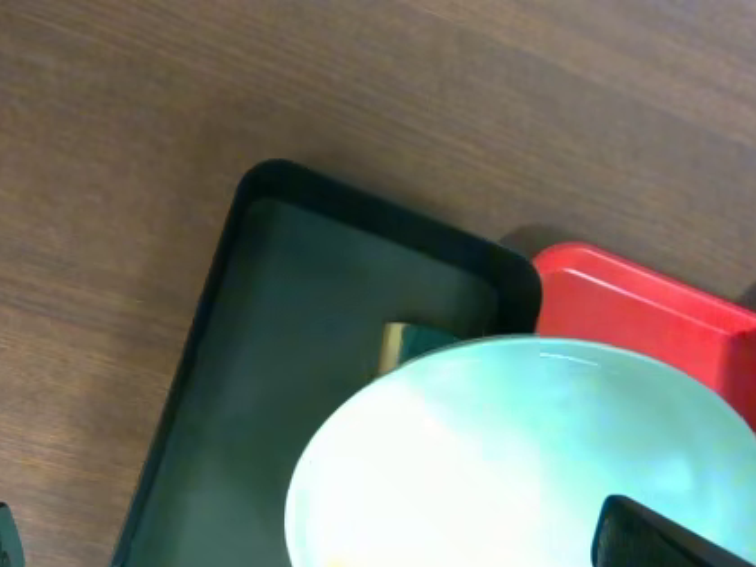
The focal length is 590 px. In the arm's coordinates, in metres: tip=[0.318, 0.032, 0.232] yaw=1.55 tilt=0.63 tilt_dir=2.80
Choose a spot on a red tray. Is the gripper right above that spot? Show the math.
Red tray: at (616, 305)
Where the gripper would land: (213, 442)
Error right in the picture ≈ 0.271 m
Error up in the picture ≈ 0.092 m
Picture right, in the arm's axes = (cos(yaw), sin(yaw)) = (cos(1.55), sin(1.55)) = (0.021, 1.000)
Picture up, in the arm's axes = (-sin(yaw), cos(yaw)) = (-1.000, 0.021)
Move = error right · picture right + error up · picture up = 0.271 · (0.021, 1.000) + 0.092 · (-1.000, 0.021) = (-0.086, 0.273) m
Goal = tip + move = (0.318, 0.032) + (-0.086, 0.273) = (0.232, 0.305) m
Length of the move = √((-0.086)² + 0.273²) = 0.286 m
Lined up (within 0.02 m)? 0.286 ≥ 0.02, so no
